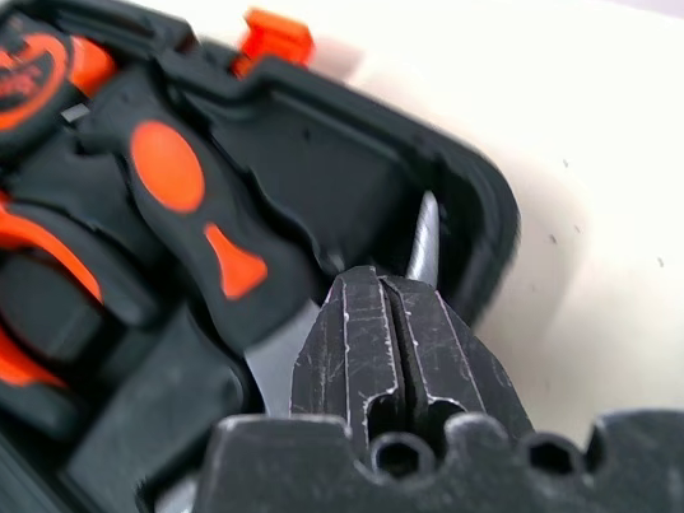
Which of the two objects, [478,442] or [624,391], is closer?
[478,442]

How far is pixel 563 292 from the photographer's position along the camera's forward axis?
170mm

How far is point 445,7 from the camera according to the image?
0.757ft

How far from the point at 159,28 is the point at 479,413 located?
15.3 cm

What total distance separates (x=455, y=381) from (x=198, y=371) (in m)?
0.073

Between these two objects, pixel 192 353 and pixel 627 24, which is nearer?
pixel 192 353

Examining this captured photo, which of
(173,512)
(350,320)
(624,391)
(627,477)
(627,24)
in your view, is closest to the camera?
(627,477)

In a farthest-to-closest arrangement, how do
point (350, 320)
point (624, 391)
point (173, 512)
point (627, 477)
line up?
point (624, 391) > point (173, 512) > point (350, 320) > point (627, 477)

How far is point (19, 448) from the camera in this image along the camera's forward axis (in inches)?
4.65

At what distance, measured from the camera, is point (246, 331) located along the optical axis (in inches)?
4.58

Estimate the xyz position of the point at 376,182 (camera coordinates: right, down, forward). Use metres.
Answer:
(0.009, -0.019, 0.130)

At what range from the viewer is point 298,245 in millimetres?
128

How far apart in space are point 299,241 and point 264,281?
0.016 metres

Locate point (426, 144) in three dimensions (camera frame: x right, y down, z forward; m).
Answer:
(0.021, -0.028, 0.127)

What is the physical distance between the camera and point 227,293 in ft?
0.389

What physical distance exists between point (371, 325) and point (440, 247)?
0.070m

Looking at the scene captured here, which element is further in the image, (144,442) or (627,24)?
(627,24)

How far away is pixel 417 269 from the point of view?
0.125m

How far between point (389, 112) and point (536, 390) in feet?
0.317

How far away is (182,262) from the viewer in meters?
0.125

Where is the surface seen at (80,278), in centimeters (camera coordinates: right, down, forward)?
(-6.4, 0.5, 12.4)

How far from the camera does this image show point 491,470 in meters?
0.052

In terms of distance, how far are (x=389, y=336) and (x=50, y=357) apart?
0.309 feet
